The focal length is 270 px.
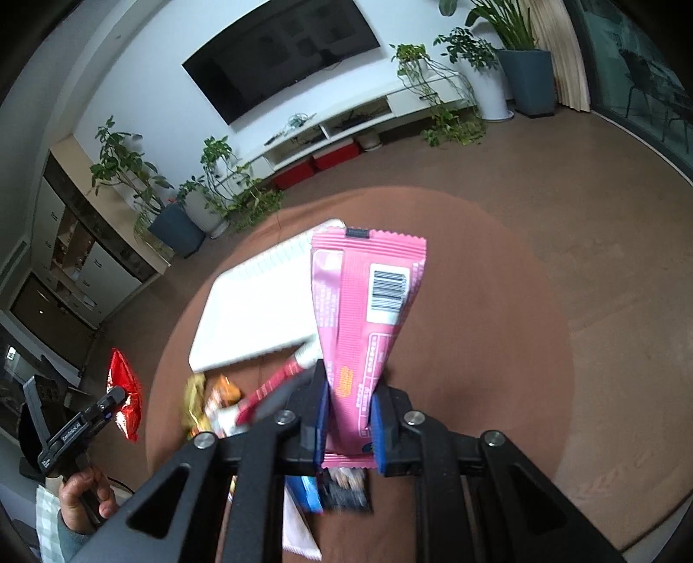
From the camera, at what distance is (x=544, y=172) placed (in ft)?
3.042

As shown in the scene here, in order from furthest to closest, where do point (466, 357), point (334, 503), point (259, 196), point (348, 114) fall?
point (259, 196) → point (348, 114) → point (466, 357) → point (334, 503)

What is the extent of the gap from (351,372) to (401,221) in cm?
32.9

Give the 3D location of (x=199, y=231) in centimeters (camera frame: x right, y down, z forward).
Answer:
(-147.0, -68.7, 226.9)

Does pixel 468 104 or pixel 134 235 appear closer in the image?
pixel 468 104

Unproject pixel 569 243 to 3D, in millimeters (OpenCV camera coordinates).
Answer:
(782, -202, 683)

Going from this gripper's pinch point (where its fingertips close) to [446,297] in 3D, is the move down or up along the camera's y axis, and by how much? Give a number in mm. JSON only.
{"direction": "up", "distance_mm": 40}

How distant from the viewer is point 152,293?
2.420 m

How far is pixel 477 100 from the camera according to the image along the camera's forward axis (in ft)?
4.310

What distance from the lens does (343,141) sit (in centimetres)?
173.5

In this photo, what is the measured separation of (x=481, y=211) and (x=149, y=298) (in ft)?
10.485

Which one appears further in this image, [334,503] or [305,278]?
[305,278]

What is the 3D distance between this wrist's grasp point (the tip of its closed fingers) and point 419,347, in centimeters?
13.3

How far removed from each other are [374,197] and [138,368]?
2311 millimetres

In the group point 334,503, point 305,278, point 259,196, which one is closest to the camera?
point 334,503

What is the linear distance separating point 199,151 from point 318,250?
99.78 inches

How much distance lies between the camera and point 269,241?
51.5 centimetres

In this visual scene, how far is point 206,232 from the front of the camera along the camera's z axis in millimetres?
2216

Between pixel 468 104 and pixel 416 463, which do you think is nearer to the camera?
pixel 416 463

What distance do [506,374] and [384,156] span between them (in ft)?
5.944

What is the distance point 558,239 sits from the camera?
713 mm

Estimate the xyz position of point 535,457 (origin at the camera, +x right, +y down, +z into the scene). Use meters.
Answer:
(0.137, 0.115, 0.133)

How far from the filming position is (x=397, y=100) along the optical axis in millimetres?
1372

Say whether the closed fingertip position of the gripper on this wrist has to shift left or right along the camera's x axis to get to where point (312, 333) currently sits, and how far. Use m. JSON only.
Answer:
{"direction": "left", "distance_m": 0.038}

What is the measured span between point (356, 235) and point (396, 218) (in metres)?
0.333

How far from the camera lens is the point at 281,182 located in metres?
2.002

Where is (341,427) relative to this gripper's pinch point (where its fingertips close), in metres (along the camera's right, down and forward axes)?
(-0.004, 0.011, -0.037)
